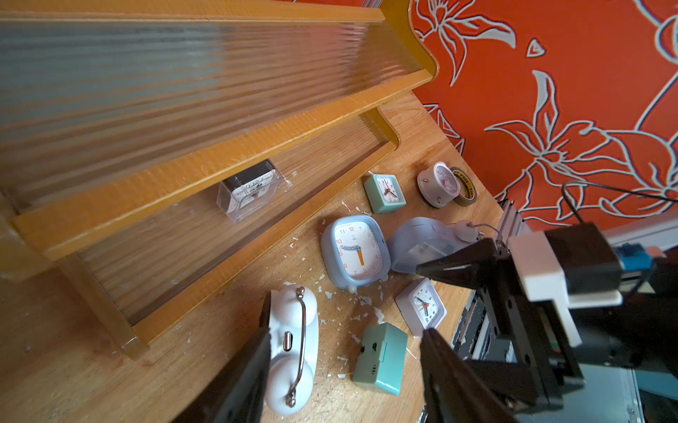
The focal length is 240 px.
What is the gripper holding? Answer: The gripper's fingers are open and it isn't holding anything.
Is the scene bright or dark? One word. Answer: Bright
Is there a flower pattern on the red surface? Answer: Yes, white outlined flowers.
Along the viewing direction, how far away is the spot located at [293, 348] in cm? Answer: 18.8 centimetres.
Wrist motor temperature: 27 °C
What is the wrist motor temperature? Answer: 27 °C
